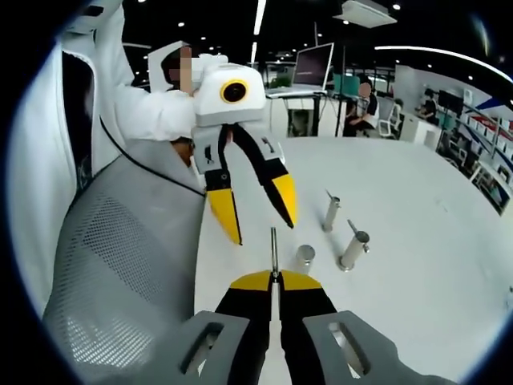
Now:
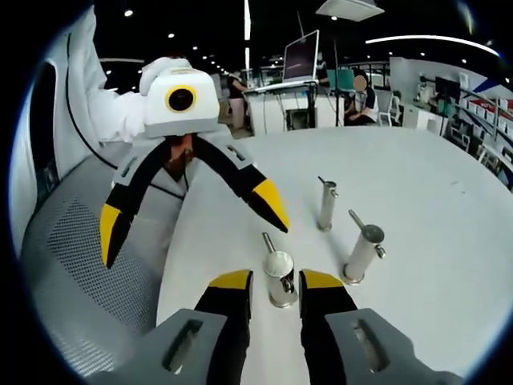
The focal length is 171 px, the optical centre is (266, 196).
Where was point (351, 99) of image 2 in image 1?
[353, 104]
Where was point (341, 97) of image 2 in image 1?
[343, 102]
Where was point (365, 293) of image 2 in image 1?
[355, 278]
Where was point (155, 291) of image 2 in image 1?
[185, 277]
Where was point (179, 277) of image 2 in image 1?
[212, 264]
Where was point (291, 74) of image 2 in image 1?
[300, 80]
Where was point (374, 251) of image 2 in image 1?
[362, 248]
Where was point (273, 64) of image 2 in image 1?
[279, 60]
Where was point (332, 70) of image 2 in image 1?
[338, 75]
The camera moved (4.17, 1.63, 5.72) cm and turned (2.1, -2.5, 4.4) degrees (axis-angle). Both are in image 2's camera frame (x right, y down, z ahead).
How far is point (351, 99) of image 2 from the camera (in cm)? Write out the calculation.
In image 1: (353, 104)
Lens distortion: too large to triangulate
Depth ~ 186.2 cm
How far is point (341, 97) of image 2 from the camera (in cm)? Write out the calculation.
In image 1: (343, 102)
Lens distortion: too large to triangulate
Depth ~ 167.4 cm
